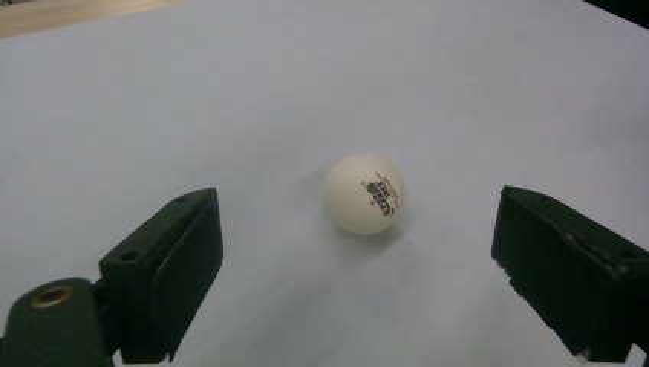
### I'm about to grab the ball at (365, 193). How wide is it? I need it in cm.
I'd say 3.7 centimeters.

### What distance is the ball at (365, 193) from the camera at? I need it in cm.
Depth: 14.5 centimeters.

